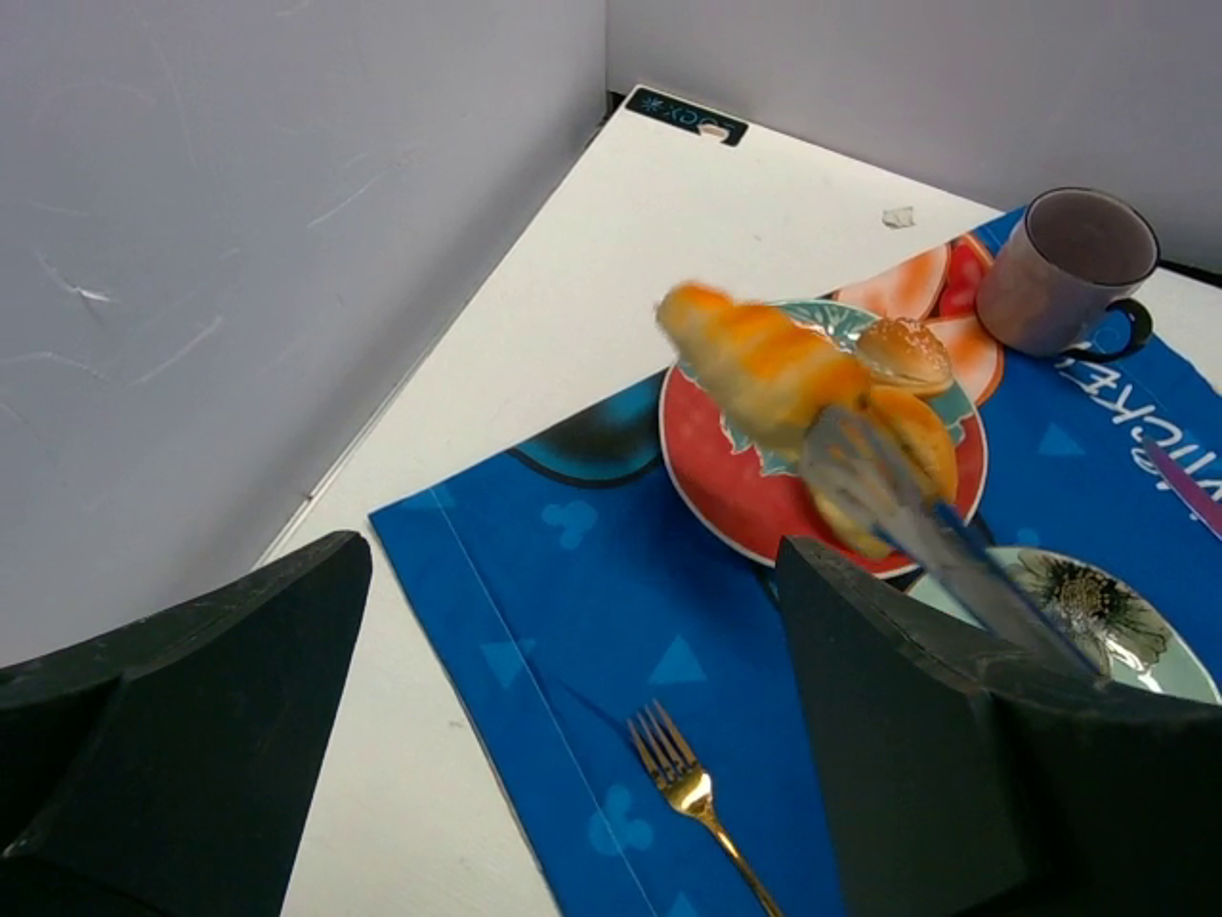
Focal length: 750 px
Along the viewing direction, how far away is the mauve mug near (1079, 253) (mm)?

about 525 millimetres

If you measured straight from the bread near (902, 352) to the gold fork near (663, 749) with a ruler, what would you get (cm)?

about 28.2 centimetres

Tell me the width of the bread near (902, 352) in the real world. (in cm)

about 6.0 centimetres

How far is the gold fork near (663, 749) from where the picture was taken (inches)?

about 16.6 inches

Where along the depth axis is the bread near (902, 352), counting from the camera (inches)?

about 18.5 inches

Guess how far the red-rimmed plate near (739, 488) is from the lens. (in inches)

about 19.3 inches

